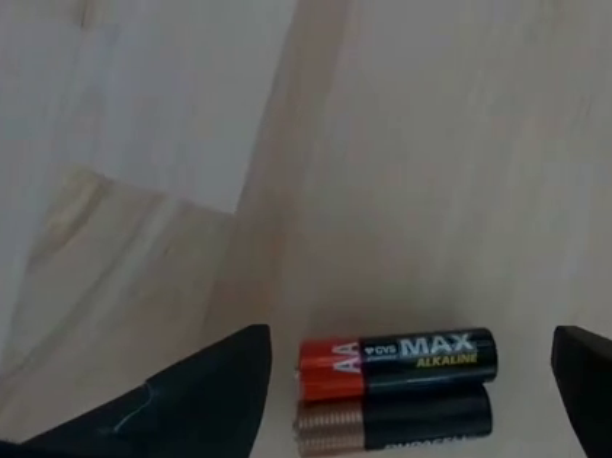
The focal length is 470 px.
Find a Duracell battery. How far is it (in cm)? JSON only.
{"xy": [416, 419], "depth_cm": 11.3}
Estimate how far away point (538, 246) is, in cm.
12.7
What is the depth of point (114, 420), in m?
0.063
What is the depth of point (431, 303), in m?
0.125
